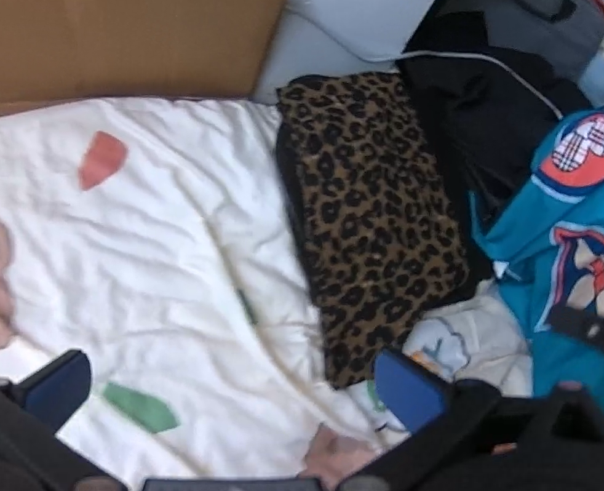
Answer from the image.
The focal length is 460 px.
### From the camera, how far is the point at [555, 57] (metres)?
approximately 0.709 m

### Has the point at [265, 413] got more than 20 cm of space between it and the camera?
yes

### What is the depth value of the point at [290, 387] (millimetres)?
approximately 423 mm

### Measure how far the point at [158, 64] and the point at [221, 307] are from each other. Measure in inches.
approximately 11.9 in

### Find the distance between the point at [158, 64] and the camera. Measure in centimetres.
approximately 50.3 cm

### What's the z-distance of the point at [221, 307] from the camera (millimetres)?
approximately 449 mm

